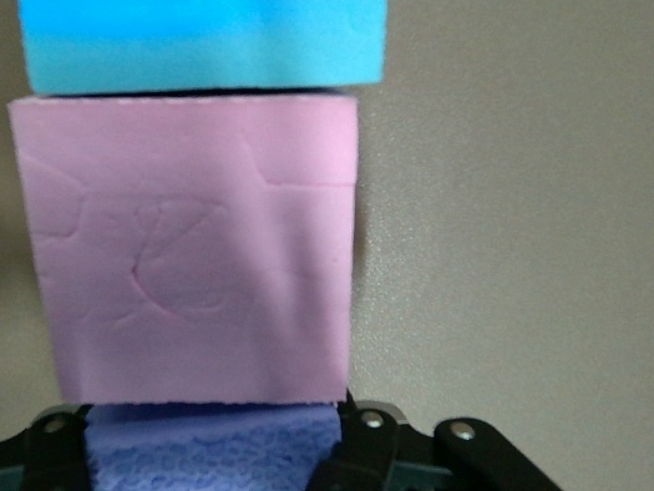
viewer distance to the pink block at (191, 219) (millimeters): 90
true width of the pink block at (191, 219) (millimeters): 60
